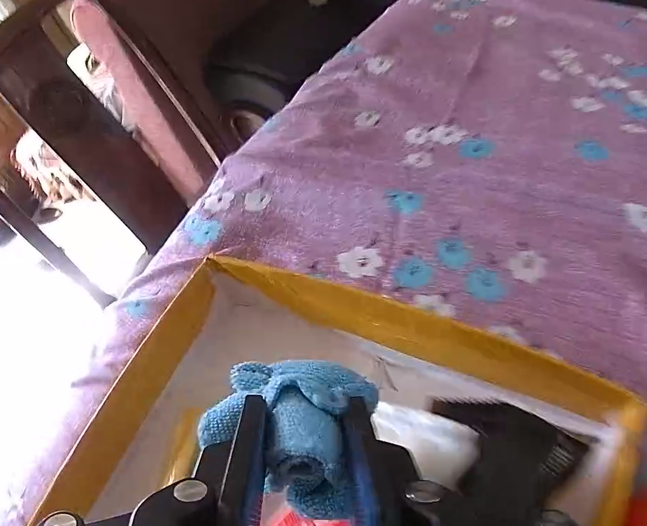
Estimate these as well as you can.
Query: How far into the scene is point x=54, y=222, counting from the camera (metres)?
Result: 2.036 metres
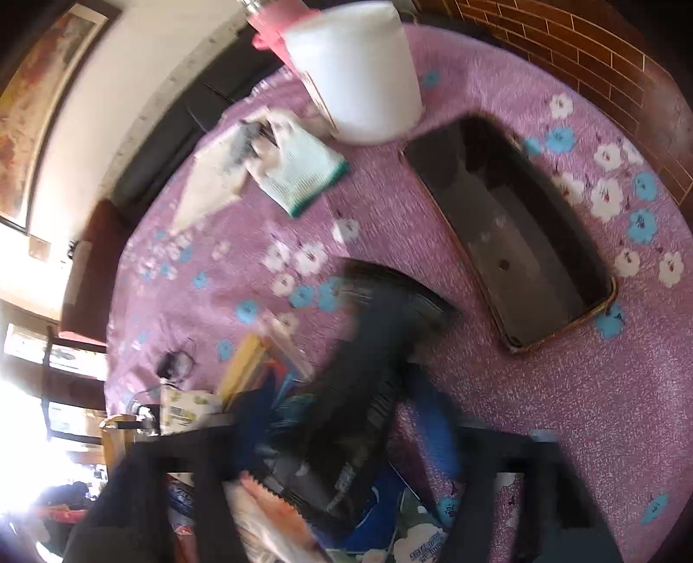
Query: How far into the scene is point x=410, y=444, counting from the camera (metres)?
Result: 0.122 metres
